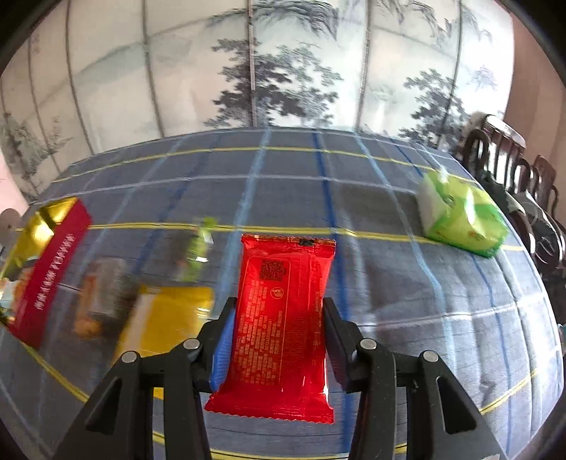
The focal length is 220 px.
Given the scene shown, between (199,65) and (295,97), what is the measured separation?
44.5 centimetres

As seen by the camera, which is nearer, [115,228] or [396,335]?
[396,335]

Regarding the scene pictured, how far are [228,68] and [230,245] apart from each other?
85.3cm

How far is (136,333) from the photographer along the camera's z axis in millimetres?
133

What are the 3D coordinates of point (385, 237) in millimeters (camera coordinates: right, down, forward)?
(122, -8, 229)

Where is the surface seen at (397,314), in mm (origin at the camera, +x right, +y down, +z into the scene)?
(105, 61, 165)

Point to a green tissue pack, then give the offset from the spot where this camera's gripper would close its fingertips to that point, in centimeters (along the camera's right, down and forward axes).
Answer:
(462, 218), offset (21.8, -6.8, 6.1)

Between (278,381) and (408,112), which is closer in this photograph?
(278,381)

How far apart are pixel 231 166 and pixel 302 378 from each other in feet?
1.06

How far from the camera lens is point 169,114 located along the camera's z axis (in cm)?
80.8

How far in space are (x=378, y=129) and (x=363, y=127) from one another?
0.08 m

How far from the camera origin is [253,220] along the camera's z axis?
24.5cm

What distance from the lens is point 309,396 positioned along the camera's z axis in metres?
0.08

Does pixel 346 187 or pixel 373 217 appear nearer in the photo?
pixel 373 217

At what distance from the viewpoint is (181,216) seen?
253mm

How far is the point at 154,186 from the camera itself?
0.30 m

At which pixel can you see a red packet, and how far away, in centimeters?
(283, 315), 10.3 centimeters

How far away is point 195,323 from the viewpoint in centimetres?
15.3

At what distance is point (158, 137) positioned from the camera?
2.943ft
